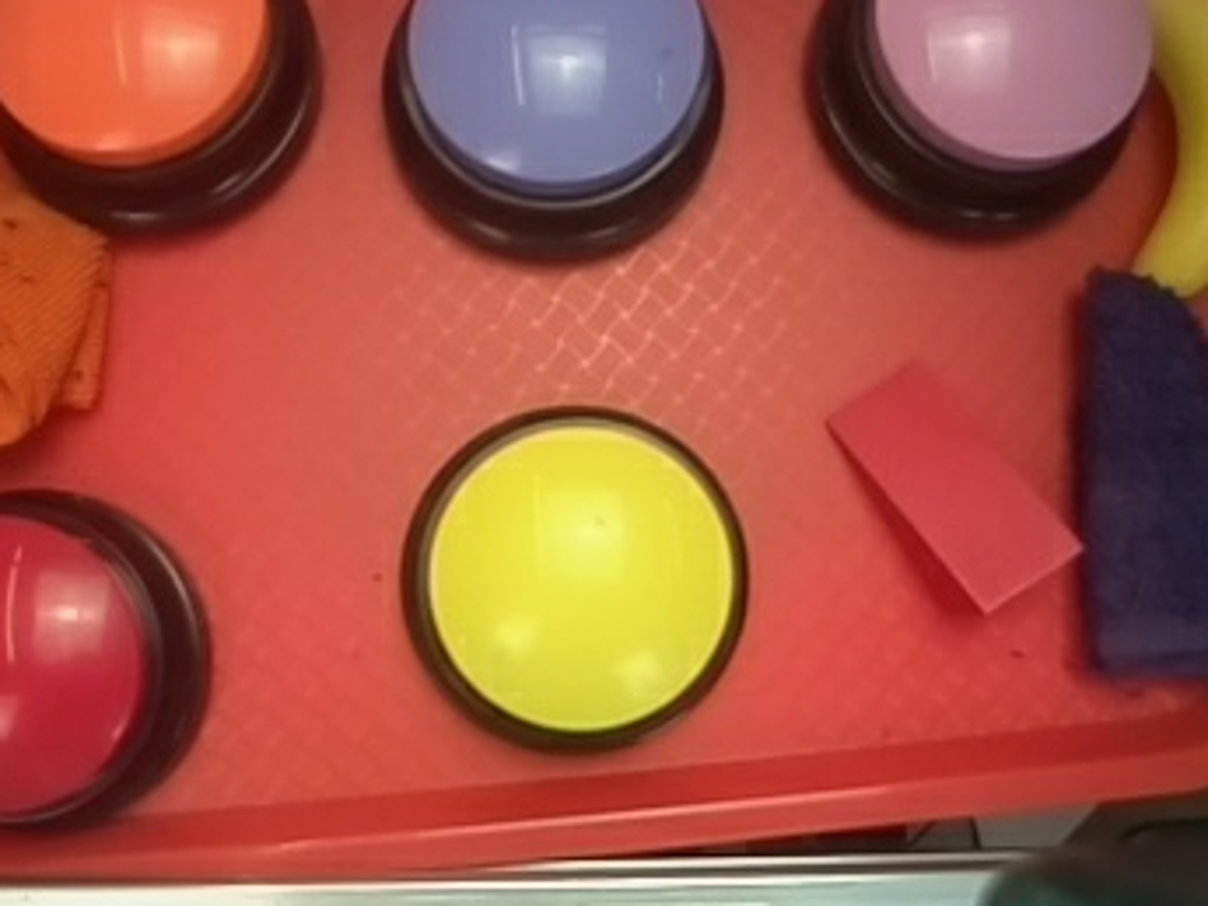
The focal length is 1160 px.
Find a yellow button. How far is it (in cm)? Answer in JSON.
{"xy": [572, 571], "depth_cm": 27.1}
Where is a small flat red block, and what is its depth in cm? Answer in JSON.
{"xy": [957, 480], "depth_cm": 29.3}
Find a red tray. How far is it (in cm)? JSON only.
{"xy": [362, 334], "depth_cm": 30.9}
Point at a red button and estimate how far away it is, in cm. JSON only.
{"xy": [12, 666], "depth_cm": 27.6}
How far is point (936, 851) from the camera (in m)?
0.31
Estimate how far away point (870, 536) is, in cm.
30.7
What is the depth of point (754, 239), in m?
0.31
